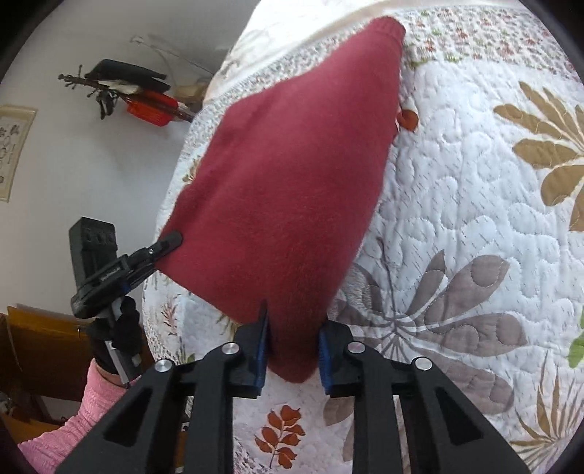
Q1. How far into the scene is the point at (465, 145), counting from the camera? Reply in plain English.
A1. Relative to the camera, the point at (465, 145) sits at a depth of 0.11 m.

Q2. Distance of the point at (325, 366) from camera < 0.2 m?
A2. Yep

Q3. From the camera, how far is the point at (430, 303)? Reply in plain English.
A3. The z-distance from the camera to the point at (430, 303) is 0.12 m.

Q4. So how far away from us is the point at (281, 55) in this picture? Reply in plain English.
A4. The camera sees the point at (281, 55) at a depth of 0.33 m.

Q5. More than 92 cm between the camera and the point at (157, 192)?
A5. Yep

